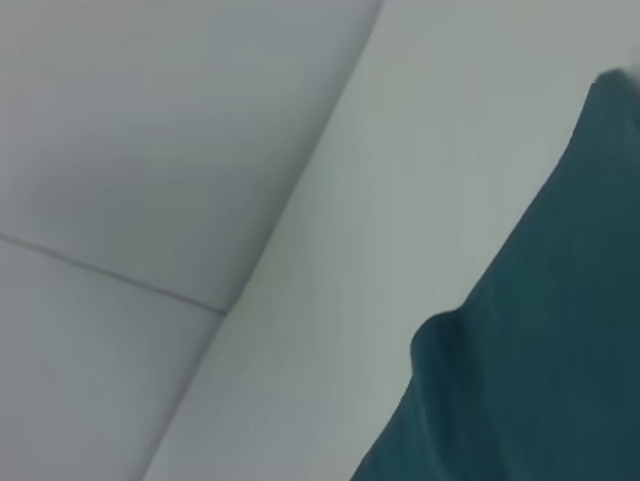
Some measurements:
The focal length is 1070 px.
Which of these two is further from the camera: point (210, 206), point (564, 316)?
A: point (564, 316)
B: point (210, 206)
B
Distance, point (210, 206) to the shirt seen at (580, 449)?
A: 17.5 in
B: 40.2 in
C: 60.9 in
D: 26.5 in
D
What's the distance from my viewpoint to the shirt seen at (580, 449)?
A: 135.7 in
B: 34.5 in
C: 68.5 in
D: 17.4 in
D
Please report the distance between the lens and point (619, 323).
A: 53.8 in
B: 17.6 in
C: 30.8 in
B
